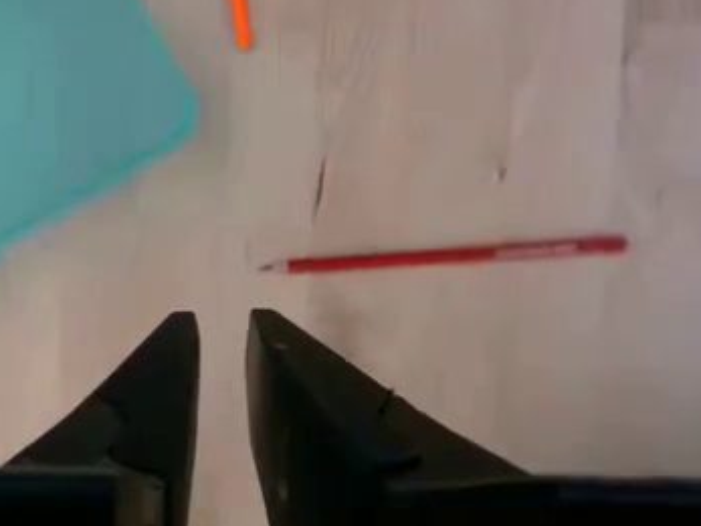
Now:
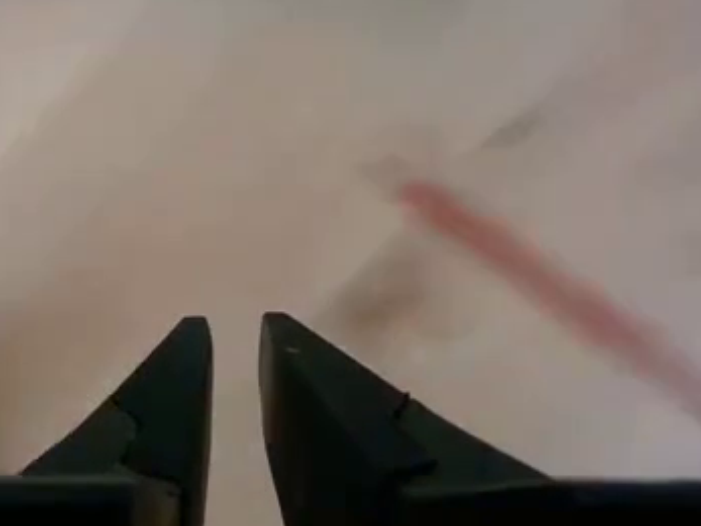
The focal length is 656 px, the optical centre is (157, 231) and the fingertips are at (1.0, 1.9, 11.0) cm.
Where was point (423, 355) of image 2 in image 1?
[390, 357]
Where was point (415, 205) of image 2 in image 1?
[308, 269]
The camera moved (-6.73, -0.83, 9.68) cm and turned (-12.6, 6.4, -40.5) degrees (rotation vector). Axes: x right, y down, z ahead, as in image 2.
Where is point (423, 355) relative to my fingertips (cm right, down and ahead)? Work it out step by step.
Same point in image 1: (390, 357)
Lens distortion: small
Without the rotation = (390, 357) rotated by (12.6, -6.4, 40.5) degrees = (228, 310)
Disparity in x = 228 - 423 = -195 px
Pixels from centre = 228 - 157 = 71 px
Depth = (focal length * move right - pixels from centre * move ahead) / disparity = (656 * (-6.73) - 71 * 9.68) / (-195) = (-4414.88 - 687.28) / (-195) = -5102.16 / (-195) = 26.2 cm
Right of the camera = (x - centre x) * depth / focal length = (423 - 157) * 26.2 / 656 = 10.6 cm
Down from the camera = (y - centre y) * depth / focal length = (355 - 231) * 26.2 / 656 = 5.0 cm
Offset = (right, down, depth) - fingertips = (10.6, 5.0, 26.2) - (1.0, 1.9, 11.0) = (9.6, 3.1, 15.2) cm
Between the fingers? no
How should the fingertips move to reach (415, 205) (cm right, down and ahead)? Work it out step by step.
Same point in image 1: (308, 269)
Lens distortion: small
Without the rotation = (308, 269) rotated by (12.6, -6.4, 40.5) degrees = (227, 199)
Disparity in x = 227 - 415 = -188 px
Pixels from centre = 227 - 157 = 70 px
Depth = (focal length * move right - pixels from centre * move ahead) / disparity = (656 * (-6.73) - 70 * 9.68) / (-188) = (-4414.88 - 677.6) / (-188) = -5092.48 / (-188) = 27.1 cm
Right of the camera = (x - centre x) * depth / focal length = (415 - 157) * 27.1 / 656 = 10.7 cm
Down from the camera = (y - centre y) * depth / focal length = (205 - 231) * 27.1 / 656 = -1.1 cm
Offset = (right, down, depth) - fingertips = (10.7, -1.1, 27.1) - (1.0, 1.9, 11.0) = (9.7, -3.0, 16.1) cm
Between the fingers? no
